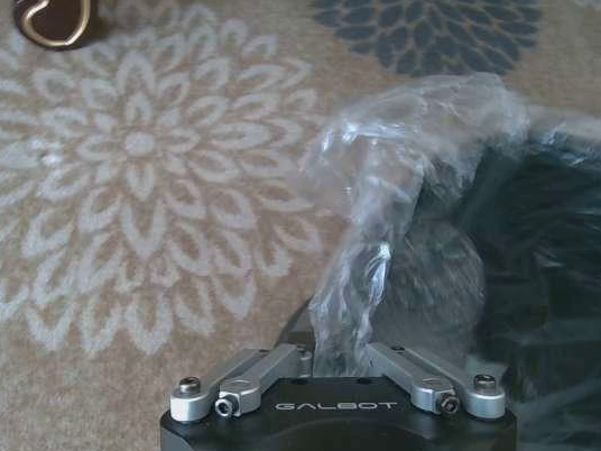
Q1. i need the depth for the spot at pixel (465, 64)
Measure in cm.
A1. 60.8

Q2. i need the depth for the spot at pixel (38, 180)
Measure in cm.
A2. 44.6

Q3. i need the depth for the spot at pixel (270, 259)
Measure in cm.
A3. 44.6

Q4. i need the depth for the spot at pixel (234, 123)
Measure in cm.
A4. 51.0

Q5. i need the depth for the spot at pixel (303, 135)
Measure in cm.
A5. 51.8

Q6. i need the depth for the spot at pixel (547, 46)
Measure in cm.
A6. 64.8

